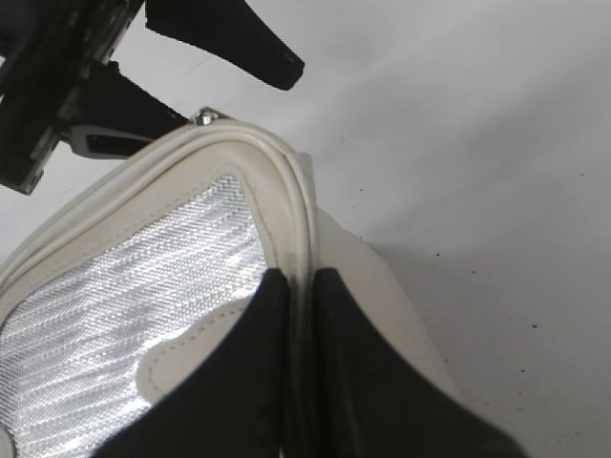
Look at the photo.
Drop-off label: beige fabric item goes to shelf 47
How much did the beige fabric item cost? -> The photo doesn't show what the beige item cost.
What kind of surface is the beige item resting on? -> A plain grey surface
In the actual world, the bag near x=144, y=277 is how far from the spot at x=433, y=322, in cm? -> 14 centimetres.
Checking: how far is the spot at x=443, y=218 from my camera right now, in cm? -> 24 centimetres.
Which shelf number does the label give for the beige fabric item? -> Shelf 47
What is the Euclidean distance between the spot at x=443, y=218 and the spot at x=468, y=393, in cm? -> 8 centimetres.
Who is nearer to the camera, the spot at x=140, y=177 or the spot at x=433, y=322? -> The spot at x=140, y=177.
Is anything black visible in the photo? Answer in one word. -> Yes
